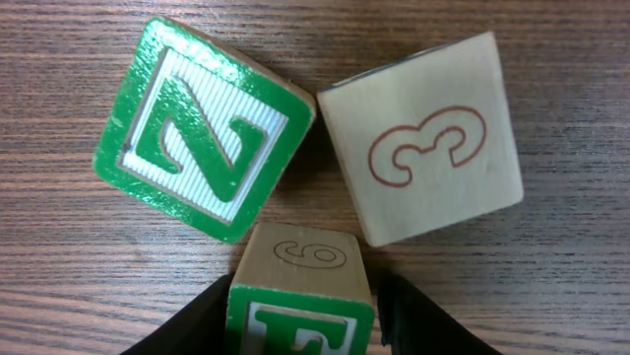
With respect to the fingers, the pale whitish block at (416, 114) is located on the right.
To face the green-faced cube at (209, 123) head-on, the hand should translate 17mm left and 57mm up.
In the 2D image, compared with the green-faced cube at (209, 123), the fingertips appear lower.
